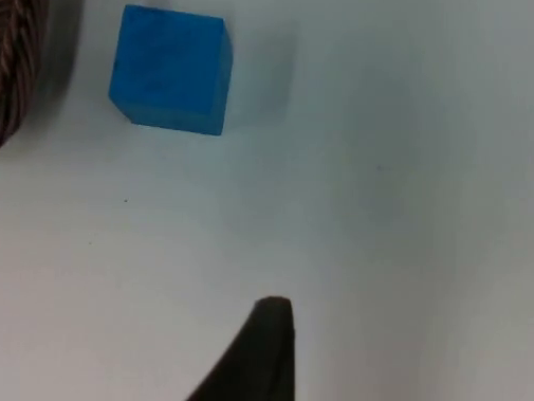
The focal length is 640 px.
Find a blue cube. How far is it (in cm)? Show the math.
Pixel: (170, 80)
Opposite edges: (114, 61), (229, 78)
Span in the image = √((229 − 114)² + (78 − 61)²) = 116 px
Real span ≈ 6.1 cm
Distance from the camera = focal length × real span ÷ span in the image = 640 × 6.1 ÷ 116 = 33.7 cm
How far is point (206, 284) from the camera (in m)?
0.343
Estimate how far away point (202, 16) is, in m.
0.325
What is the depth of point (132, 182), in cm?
35.4
